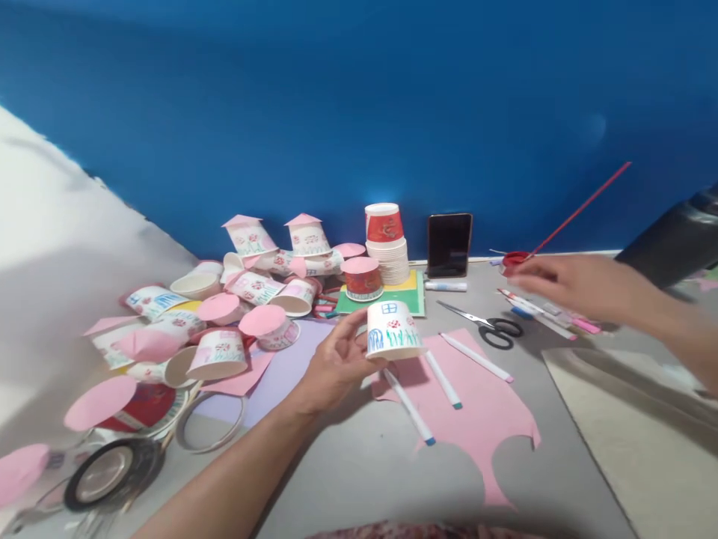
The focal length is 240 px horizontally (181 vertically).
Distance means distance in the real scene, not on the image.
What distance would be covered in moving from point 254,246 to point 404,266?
26.3 cm

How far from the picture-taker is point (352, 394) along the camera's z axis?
319 millimetres

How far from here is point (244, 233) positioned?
0.402 meters

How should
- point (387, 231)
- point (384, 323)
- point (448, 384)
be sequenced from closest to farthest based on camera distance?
1. point (384, 323)
2. point (448, 384)
3. point (387, 231)

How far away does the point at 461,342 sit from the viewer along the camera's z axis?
351 mm

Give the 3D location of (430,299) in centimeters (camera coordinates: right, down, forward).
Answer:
(13.4, 7.3, 43.6)

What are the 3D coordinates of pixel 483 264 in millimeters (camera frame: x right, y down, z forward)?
(263, -14, 481)

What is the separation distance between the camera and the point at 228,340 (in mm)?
366

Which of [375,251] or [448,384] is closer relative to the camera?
[448,384]

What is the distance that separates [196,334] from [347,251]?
293 millimetres

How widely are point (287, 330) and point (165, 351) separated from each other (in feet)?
0.505

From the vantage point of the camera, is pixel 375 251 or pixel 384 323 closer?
pixel 384 323

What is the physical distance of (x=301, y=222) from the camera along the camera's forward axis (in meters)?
0.403

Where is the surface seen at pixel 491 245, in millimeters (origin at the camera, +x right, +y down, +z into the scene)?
(291, -70, 500)

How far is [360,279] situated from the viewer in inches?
15.69

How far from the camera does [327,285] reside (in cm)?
49.8

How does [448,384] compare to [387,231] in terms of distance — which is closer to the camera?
[448,384]

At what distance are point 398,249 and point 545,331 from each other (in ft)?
0.939

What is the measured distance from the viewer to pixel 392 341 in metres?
0.238

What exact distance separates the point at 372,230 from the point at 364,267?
80 mm

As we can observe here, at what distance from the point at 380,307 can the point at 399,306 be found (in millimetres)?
23

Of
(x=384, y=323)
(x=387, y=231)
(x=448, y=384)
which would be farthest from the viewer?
(x=387, y=231)

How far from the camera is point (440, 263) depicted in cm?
51.9
